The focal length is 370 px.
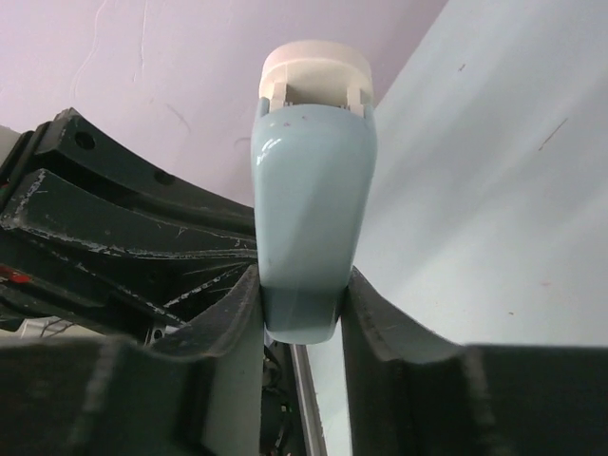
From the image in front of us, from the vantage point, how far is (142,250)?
0.144 m

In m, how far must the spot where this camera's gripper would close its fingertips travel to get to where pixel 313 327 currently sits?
0.027

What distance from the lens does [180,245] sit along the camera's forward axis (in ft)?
0.499

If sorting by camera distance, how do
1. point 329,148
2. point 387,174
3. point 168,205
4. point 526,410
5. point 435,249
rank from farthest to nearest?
point 387,174, point 435,249, point 168,205, point 329,148, point 526,410

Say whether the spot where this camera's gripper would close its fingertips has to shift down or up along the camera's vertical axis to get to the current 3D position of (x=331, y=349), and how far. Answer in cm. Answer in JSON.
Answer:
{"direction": "down", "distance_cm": 10.8}

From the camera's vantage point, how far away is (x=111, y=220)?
13.5cm

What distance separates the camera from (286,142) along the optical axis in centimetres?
8.3

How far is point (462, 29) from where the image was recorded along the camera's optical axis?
0.390 meters

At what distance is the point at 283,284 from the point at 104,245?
0.237 feet

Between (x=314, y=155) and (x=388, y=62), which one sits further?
(x=388, y=62)

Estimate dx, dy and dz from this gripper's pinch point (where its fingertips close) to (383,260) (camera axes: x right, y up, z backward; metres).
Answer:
(0.075, -0.013, -0.218)

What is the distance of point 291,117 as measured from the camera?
0.083 m

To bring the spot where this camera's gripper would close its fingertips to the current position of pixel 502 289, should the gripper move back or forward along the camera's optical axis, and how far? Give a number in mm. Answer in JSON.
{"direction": "forward", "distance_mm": 98}

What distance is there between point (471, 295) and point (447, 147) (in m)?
0.147

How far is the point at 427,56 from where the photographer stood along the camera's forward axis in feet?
1.398

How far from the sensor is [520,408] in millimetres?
30

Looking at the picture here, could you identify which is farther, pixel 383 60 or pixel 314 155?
pixel 383 60

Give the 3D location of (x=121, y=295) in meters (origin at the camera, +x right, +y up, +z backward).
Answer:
(-0.081, -0.028, -0.160)

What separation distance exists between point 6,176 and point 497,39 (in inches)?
15.17

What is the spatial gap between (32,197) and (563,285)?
0.856 feet

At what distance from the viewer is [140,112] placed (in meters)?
0.488

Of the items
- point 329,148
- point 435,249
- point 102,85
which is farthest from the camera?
point 102,85

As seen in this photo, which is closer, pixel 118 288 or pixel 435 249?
pixel 118 288

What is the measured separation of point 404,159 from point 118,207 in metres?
0.319

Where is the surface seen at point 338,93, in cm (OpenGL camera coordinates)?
(0.8, 3.6, -9.7)

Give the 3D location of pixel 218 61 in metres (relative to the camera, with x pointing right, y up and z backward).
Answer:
(-0.113, 0.212, -0.462)

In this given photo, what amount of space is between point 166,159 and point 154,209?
1.385ft
